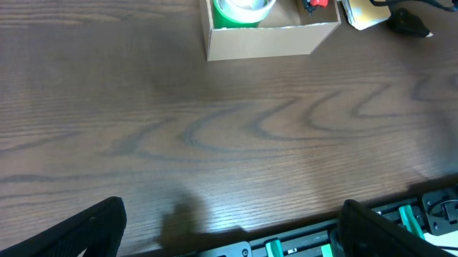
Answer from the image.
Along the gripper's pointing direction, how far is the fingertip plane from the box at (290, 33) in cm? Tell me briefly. Still 29.2 cm.
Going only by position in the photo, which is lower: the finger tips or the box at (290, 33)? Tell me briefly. In the photo, the finger tips appear lower than the box at (290, 33).
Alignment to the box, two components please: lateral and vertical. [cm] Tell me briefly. 8.6 cm right and 4.9 cm up.
